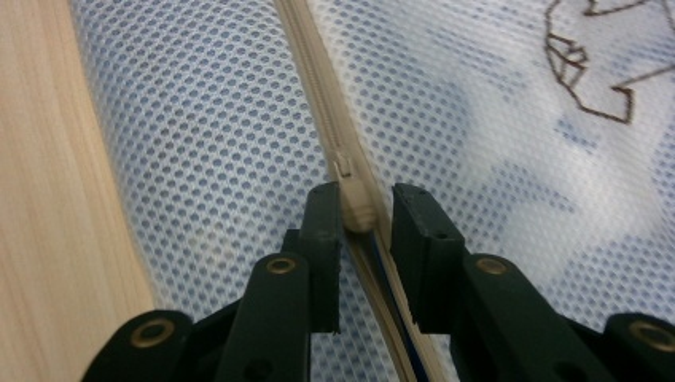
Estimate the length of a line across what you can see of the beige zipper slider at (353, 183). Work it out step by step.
Actual size ~ 2.3 cm
Edge pixels: (349, 158), (362, 231)
Size in pixels = sqrt((362 - 349)**2 + (231 - 158)**2) = 74 px
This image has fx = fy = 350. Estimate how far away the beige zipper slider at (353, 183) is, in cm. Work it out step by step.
Distance from the camera = focal length * actual size / size in pixels = 350 * 2.3 / 74 = 10.9 cm
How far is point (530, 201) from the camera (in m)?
0.115
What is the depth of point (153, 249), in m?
0.104
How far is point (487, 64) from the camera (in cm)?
13.1
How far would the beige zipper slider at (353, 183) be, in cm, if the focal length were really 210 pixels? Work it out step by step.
Distance from the camera = focal length * actual size / size in pixels = 210 * 2.3 / 74 = 6.5 cm
